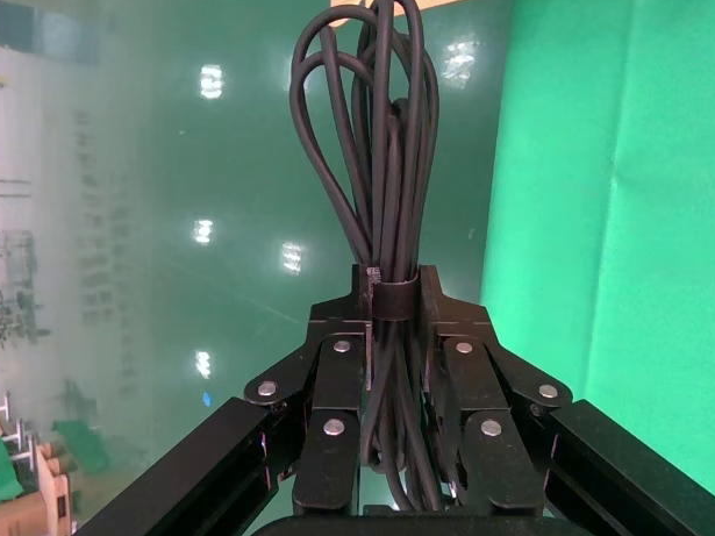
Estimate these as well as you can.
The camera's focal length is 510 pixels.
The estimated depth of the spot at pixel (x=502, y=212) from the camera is 49.6 centimetres.
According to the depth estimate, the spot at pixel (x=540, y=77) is 45.1 centimetres from the camera.
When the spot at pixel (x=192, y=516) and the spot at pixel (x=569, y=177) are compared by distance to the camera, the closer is the spot at pixel (x=192, y=516).
